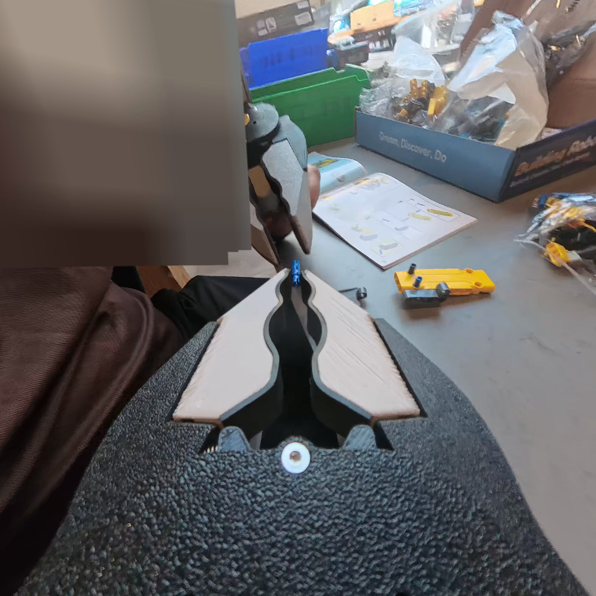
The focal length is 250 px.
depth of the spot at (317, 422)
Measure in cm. Depth: 17 centimetres.
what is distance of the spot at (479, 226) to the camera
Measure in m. About 0.26 metres from the camera.
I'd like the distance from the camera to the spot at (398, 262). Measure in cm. It's roughly 25 centimetres from the lens.
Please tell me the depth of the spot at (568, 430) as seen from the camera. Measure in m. It's about 0.13 metres away.
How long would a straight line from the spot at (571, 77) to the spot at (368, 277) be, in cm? Roughly 45 centimetres in a straight line.
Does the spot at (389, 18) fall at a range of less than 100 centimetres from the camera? No.
